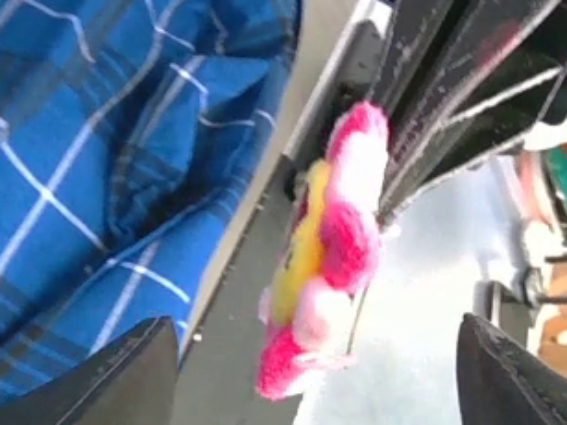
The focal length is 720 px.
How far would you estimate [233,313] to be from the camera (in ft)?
1.473

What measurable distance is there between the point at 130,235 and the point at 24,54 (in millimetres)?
99

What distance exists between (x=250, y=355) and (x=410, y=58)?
312 mm

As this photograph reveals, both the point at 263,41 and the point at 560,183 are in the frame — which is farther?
the point at 560,183

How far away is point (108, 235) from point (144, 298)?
4.3 cm

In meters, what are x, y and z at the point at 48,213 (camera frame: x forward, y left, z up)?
(0.337, 0.108, -0.001)

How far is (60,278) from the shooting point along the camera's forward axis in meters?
0.339

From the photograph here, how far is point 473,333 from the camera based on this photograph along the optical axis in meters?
0.130

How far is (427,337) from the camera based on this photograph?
684 millimetres

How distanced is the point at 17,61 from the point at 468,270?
0.583 meters

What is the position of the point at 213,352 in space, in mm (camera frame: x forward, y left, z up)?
(429, 42, -83)

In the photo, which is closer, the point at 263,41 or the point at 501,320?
the point at 263,41

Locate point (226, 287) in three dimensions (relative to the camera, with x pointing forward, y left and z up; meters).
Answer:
(0.445, 0.035, -0.046)

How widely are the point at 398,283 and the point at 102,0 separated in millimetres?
380

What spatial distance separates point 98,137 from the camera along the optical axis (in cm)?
36.5

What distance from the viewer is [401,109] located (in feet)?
0.591

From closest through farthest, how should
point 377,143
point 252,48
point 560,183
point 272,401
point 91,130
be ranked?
point 377,143
point 91,130
point 252,48
point 272,401
point 560,183

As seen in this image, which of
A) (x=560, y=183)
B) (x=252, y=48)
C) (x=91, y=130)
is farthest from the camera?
(x=560, y=183)

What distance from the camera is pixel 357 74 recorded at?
0.579 m

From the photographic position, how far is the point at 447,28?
0.178m

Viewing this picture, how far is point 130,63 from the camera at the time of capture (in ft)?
1.224

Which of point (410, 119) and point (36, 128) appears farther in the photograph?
point (36, 128)

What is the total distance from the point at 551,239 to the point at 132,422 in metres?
0.979
